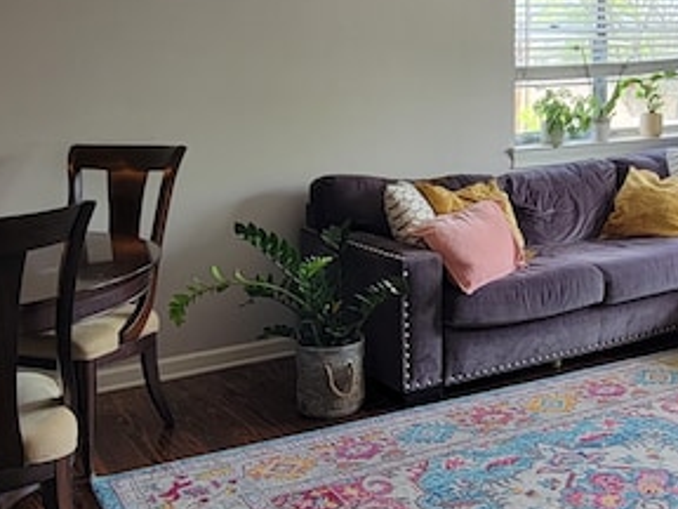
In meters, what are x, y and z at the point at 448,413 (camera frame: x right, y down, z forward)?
(0.44, 0.63, 3.78)

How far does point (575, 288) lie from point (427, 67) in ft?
4.74

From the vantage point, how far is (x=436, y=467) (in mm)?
3303

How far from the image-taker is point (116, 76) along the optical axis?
13.5 ft

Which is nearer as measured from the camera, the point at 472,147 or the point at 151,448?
the point at 151,448

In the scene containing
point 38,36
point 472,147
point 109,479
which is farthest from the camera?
point 472,147

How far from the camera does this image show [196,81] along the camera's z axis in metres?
4.27

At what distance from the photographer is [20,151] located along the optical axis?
3991mm

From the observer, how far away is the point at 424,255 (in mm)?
3842

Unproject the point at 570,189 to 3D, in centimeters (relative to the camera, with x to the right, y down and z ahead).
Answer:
(121, -34, 482)

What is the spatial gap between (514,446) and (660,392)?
83 cm

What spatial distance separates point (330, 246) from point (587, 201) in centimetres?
155

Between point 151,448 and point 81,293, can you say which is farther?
point 151,448

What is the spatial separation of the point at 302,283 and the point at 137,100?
3.67ft

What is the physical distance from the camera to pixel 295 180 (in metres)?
4.55

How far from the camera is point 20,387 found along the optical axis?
2789 millimetres

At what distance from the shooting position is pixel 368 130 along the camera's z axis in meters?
4.70

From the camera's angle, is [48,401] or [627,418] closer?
[48,401]

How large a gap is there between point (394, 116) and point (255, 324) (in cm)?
123

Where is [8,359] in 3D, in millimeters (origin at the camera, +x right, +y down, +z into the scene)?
(-796, 249, 2440)

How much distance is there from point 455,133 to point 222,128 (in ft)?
4.20

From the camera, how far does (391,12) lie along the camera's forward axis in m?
4.64

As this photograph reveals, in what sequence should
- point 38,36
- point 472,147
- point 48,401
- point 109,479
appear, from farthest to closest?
point 472,147, point 38,36, point 109,479, point 48,401
